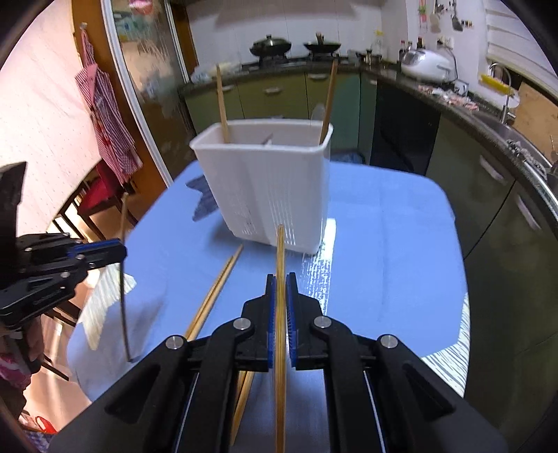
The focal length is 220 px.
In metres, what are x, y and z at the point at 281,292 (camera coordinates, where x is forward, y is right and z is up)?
(0.120, 0.002, -0.036)

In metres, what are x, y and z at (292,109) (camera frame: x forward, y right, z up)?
(1.388, 0.109, 0.876)

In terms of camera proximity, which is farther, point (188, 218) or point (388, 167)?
point (388, 167)

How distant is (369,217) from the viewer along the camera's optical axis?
313 millimetres

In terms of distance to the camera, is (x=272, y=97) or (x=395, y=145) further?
(x=272, y=97)

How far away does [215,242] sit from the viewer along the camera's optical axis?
32.3 centimetres

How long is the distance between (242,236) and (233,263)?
44 mm

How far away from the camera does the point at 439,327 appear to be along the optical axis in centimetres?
18.4

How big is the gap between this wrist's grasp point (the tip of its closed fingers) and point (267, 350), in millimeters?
57

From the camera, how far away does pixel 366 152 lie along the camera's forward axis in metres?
1.48

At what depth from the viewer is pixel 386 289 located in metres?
0.23

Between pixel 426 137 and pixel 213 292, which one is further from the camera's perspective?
pixel 426 137

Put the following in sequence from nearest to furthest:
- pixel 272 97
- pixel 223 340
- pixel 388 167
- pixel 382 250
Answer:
pixel 223 340
pixel 382 250
pixel 388 167
pixel 272 97

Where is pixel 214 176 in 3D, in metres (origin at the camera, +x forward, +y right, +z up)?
(0.229, -0.070, 0.060)

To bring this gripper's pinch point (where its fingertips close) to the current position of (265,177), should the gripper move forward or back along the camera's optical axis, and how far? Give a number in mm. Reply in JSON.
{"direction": "forward", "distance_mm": 72}

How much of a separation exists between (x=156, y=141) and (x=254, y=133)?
109.0cm

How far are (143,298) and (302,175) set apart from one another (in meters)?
0.28

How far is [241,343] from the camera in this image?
7.4cm

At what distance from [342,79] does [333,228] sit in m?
1.42

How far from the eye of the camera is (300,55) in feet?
4.71

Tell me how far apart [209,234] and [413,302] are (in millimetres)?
314

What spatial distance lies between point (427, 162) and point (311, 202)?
84.9cm

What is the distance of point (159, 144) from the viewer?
40.85 inches

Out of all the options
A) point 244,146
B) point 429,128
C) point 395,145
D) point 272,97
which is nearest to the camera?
point 244,146

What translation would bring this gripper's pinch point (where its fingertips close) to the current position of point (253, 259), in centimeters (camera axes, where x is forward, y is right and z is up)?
(16.4, -3.4, -0.4)

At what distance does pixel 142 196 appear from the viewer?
1287mm

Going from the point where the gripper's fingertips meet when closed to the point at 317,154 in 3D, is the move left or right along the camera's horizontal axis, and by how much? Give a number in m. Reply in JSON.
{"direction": "right", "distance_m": 0.032}
